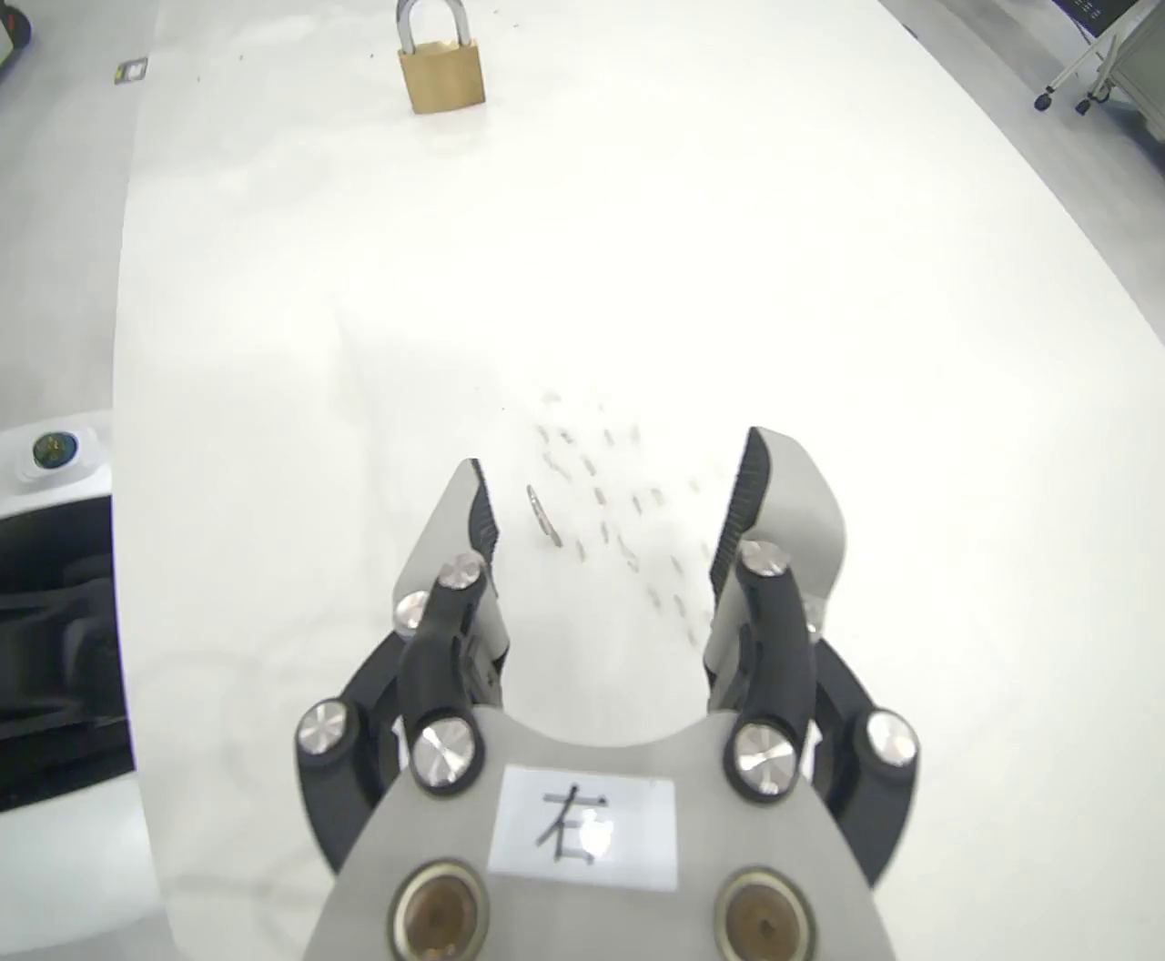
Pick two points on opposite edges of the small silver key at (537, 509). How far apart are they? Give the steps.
Physical size ≈ 2.8 cm
Opposite edges: (526, 488), (558, 547)
Apparent size = sqrt((558 - 526)^2 + (547 - 488)^2) = 67 px
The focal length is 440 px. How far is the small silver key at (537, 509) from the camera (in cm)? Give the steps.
Depth = focal length * physical size / apparent size = 440 * 2.8 / 67 = 18.4 cm
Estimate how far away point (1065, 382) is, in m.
0.231
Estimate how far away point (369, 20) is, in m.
0.283
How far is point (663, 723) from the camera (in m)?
0.157
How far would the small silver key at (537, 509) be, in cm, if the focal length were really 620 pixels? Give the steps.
Depth = focal length * physical size / apparent size = 620 * 2.8 / 67 = 25.9 cm
